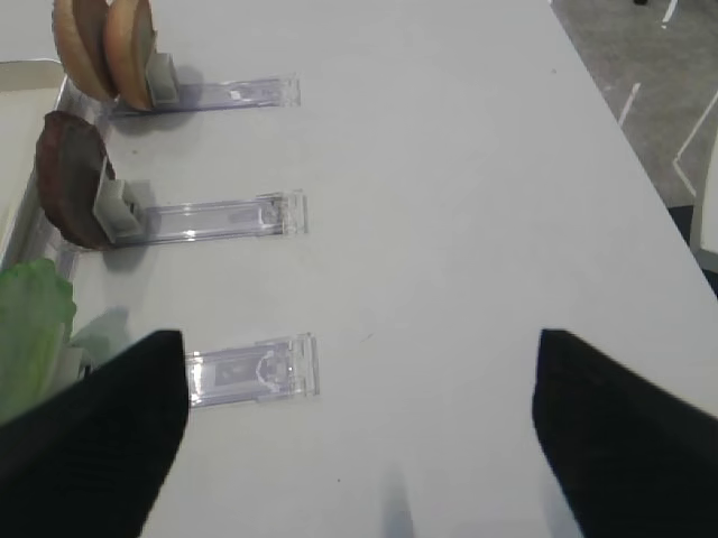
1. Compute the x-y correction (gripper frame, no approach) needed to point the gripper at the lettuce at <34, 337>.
16.9 centimeters to the left; 7.9 centimeters down
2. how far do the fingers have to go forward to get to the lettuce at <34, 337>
14.7 centimeters
